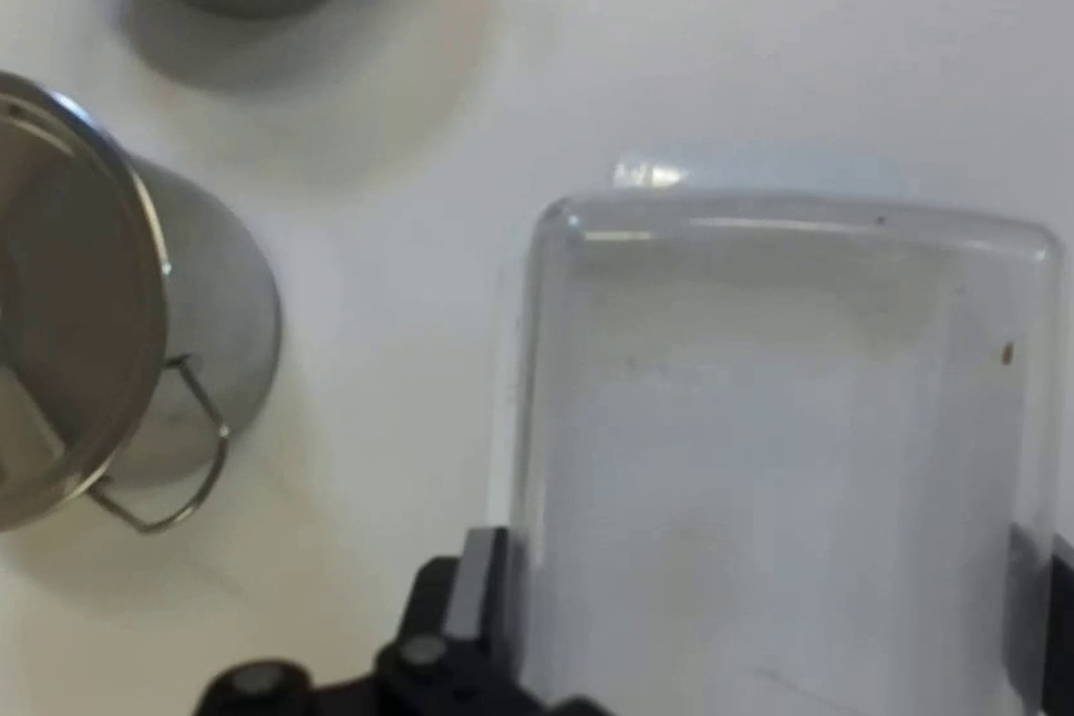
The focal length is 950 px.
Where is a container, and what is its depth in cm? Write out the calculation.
Location: (18, 304)
Opposite edges: (18, 78), (18, 524)
Size in the image = 524 − 78 = 446 px
Real size ≈ 9.4 cm
Distance from the camera = focal length × real size / size in the image = 950 × 9.4 / 446 = 20.0 cm
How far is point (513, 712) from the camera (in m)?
0.104
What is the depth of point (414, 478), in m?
0.257
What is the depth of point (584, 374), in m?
0.211
